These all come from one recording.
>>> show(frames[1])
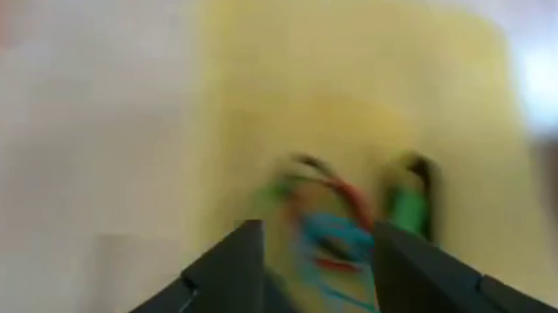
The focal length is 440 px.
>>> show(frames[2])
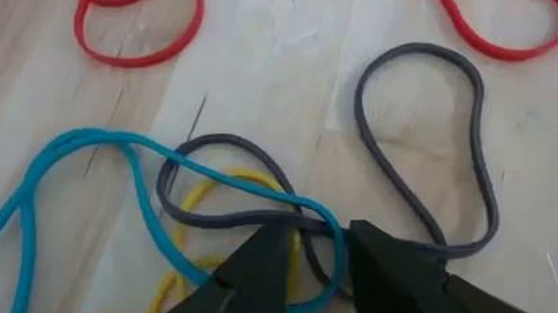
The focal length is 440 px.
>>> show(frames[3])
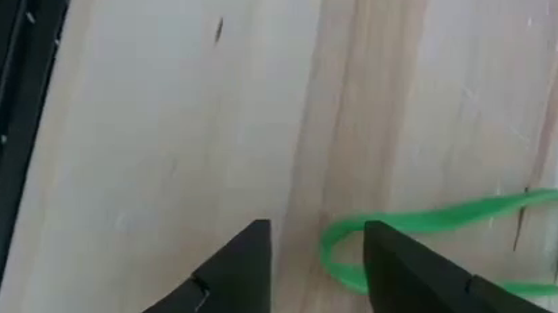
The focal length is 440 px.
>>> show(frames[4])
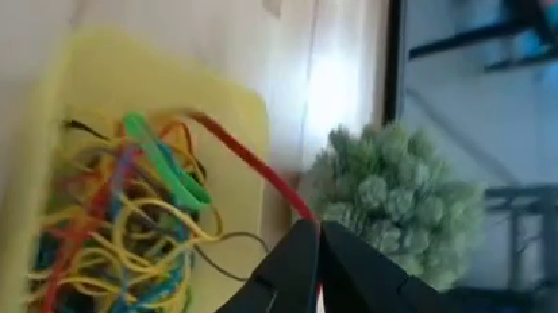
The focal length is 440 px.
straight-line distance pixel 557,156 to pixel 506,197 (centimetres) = 63
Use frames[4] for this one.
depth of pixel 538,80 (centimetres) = 324
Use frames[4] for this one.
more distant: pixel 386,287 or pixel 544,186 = pixel 544,186
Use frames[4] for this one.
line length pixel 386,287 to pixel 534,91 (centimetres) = 367
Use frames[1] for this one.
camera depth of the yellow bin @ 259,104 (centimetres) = 22
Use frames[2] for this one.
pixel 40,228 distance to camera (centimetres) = 11
